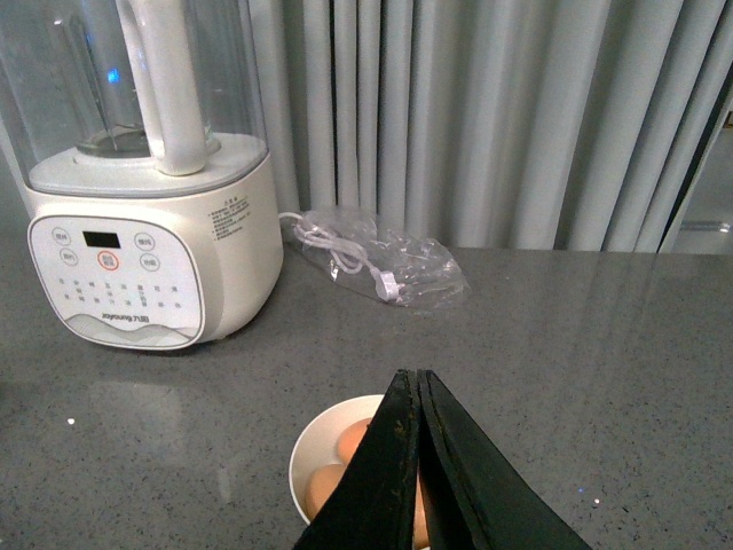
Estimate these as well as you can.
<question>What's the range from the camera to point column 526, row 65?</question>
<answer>56.3 cm.</answer>
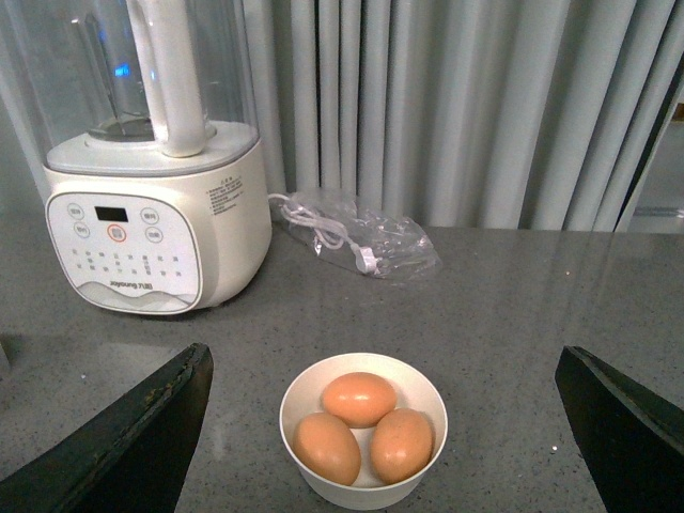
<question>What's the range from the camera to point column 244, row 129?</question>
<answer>47.5 cm.</answer>
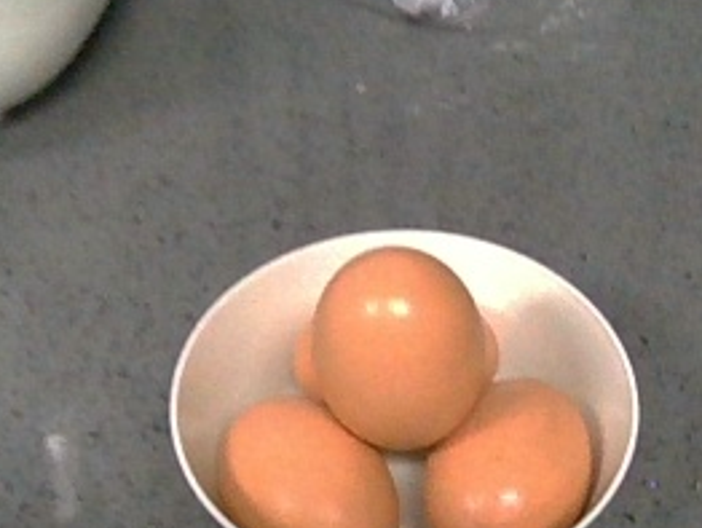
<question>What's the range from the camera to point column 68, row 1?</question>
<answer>41.6 cm.</answer>
